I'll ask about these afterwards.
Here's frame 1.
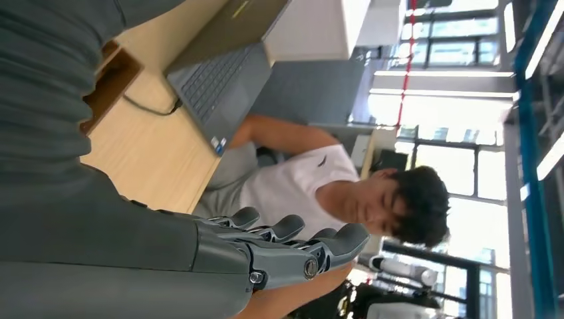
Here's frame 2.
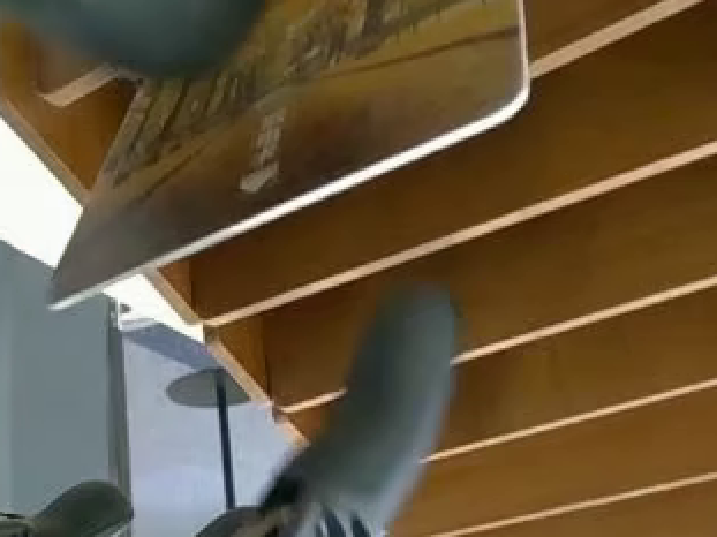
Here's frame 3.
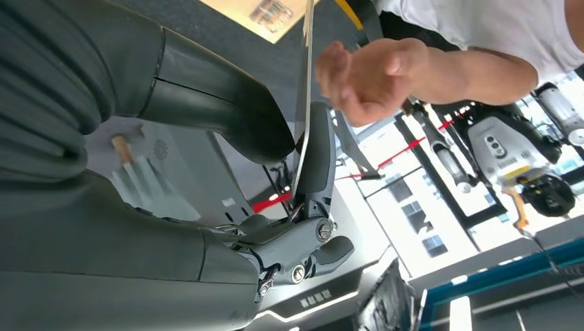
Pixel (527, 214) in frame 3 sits 154.8 cm from the camera.
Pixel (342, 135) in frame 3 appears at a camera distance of 368.4 cm.
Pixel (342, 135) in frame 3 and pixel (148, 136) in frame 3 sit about 269.7 cm from each other.
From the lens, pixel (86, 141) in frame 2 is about 17.2 cm away.
